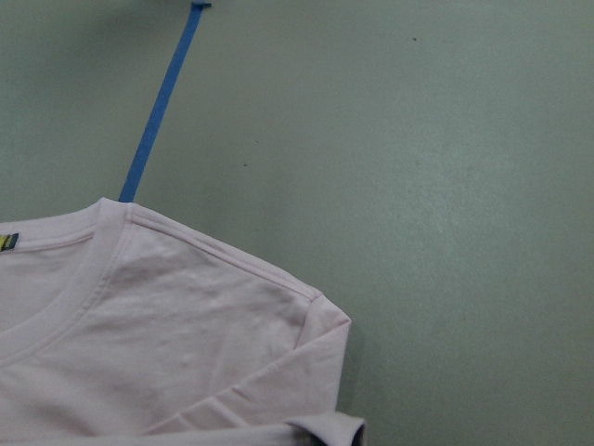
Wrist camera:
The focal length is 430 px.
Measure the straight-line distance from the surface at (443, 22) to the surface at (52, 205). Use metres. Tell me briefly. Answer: Around 0.333 m.
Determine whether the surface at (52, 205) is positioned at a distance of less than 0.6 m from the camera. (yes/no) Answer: yes
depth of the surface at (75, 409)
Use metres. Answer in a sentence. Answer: It's roughly 0.224 m from the lens.
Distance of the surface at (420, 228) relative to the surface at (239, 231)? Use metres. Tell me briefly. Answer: Close to 0.114 m.
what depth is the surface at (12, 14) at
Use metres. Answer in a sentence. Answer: The depth is 0.376 m.
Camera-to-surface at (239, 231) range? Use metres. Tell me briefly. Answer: Maybe 0.273 m.
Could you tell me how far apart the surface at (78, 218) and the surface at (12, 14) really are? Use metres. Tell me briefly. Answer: roughly 0.233 m
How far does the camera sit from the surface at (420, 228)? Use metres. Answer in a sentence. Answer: The camera is 0.271 m from the surface at (420, 228).
